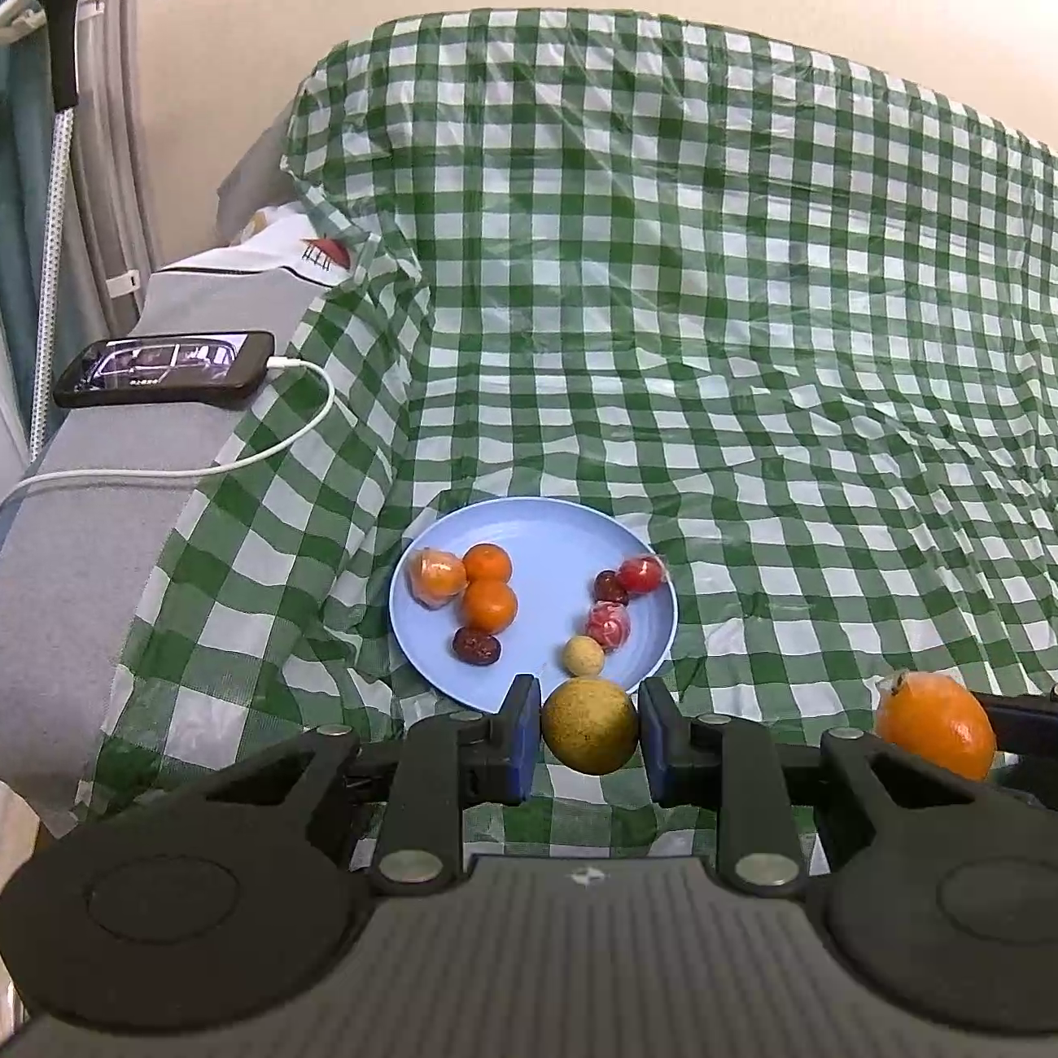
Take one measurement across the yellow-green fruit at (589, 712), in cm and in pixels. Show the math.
Physical size ≈ 2.2 cm
Endpoints: (589, 677), (589, 774)
Size in pixels = 774 − 677 = 97 px
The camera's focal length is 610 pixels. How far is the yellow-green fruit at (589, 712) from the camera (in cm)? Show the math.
Depth = focal length × physical size / size in pixels = 610 × 2.2 / 97 = 13.8 cm
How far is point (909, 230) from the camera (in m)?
0.70
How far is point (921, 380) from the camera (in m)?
0.74
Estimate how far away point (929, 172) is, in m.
0.66
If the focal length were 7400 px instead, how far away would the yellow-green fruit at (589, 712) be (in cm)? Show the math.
Depth = focal length × physical size / size in pixels = 7400 × 2.2 / 97 = 167.8 cm
